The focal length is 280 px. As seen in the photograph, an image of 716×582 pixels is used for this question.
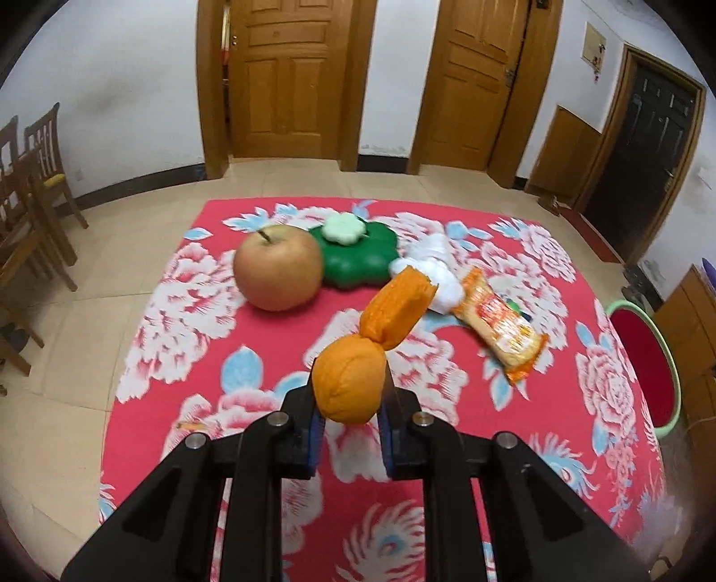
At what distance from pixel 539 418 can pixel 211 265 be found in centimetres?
33.3

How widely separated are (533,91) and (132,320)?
2.761 m

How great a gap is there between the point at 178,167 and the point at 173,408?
1.835m

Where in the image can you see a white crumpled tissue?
(436,273)

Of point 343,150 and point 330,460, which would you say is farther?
point 343,150

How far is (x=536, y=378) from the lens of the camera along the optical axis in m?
0.198

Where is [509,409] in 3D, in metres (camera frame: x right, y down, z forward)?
(0.121, 0.089, 0.179)

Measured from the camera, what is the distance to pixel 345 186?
1.535 metres

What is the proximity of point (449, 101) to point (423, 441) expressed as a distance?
218.6 cm

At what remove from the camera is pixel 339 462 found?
5.83 inches

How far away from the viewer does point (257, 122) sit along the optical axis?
5.063ft

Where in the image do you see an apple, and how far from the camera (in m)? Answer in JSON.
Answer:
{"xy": [278, 273], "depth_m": 0.182}

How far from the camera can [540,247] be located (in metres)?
0.344

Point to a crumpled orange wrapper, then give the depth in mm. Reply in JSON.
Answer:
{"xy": [358, 371], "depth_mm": 79}

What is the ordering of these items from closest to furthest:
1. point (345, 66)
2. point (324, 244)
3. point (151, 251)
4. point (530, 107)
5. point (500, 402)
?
point (500, 402) < point (324, 244) < point (151, 251) < point (345, 66) < point (530, 107)

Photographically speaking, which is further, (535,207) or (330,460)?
(535,207)

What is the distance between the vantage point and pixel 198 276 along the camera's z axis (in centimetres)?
23.7

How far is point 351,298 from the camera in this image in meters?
0.239

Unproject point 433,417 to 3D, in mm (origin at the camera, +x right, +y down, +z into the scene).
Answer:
(25, 39, 79)

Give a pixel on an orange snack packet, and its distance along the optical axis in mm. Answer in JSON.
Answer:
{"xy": [500, 326], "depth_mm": 201}

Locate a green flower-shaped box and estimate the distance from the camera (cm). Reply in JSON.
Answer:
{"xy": [358, 255], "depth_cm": 23.8}

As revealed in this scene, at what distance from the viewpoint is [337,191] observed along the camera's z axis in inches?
58.36

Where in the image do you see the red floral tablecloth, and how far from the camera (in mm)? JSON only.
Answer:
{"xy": [268, 358], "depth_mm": 192}
